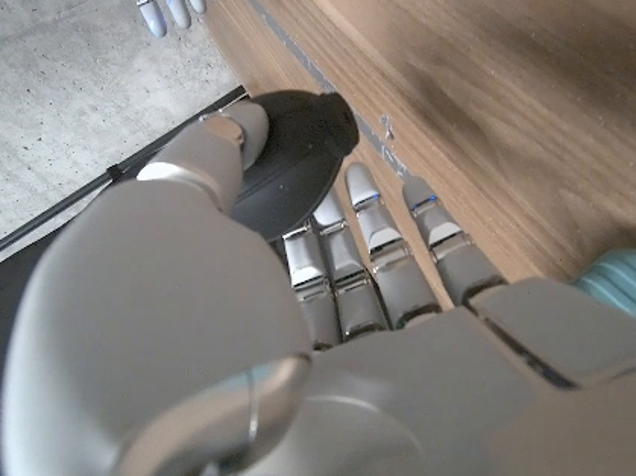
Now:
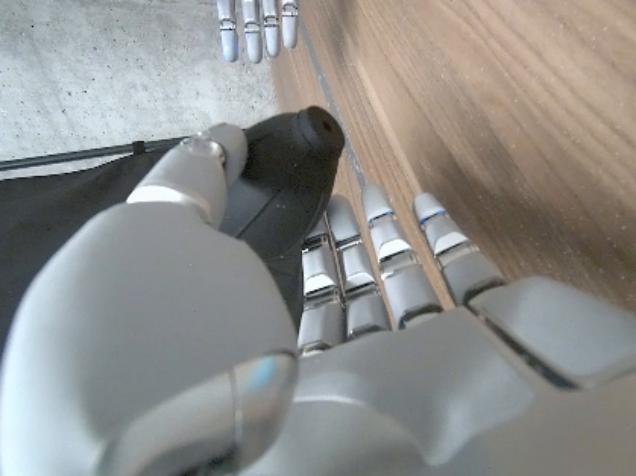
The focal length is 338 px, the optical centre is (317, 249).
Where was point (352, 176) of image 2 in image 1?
hidden
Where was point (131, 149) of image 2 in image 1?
[109, 176]
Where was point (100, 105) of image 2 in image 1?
[60, 146]
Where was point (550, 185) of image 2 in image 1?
[578, 22]
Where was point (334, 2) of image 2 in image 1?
out of view
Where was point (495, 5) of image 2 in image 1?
out of view
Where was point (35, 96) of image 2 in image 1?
out of view
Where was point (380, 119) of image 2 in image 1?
[346, 32]
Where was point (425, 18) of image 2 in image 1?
out of view
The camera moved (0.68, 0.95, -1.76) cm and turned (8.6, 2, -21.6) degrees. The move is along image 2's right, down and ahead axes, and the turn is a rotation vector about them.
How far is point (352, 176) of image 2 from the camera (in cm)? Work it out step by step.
Match in image 1: hidden, so can't triangulate
Depth ≈ 41.7 cm
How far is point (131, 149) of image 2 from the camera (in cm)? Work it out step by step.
Match in image 1: (109, 176)
Lens distortion: small, but non-square pixels can throw off triangulation
Depth ≈ 77.6 cm
